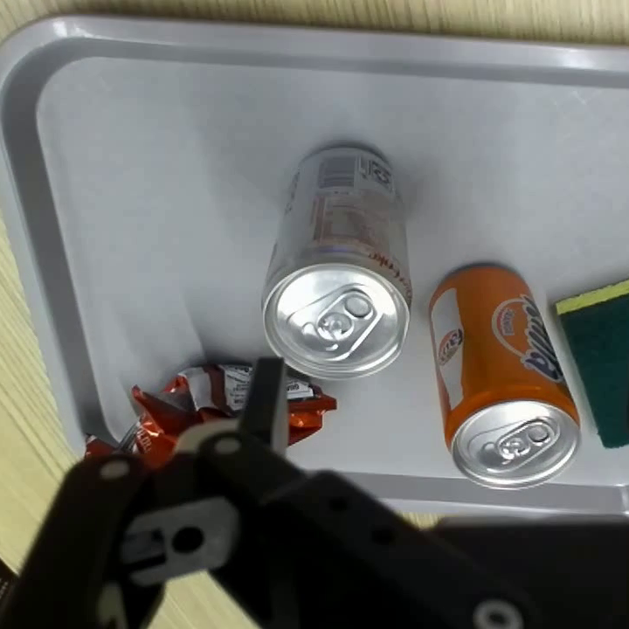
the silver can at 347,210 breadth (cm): 5.2
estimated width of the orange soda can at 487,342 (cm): 5.2
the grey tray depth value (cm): 25.8
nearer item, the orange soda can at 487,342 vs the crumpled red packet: orange soda can
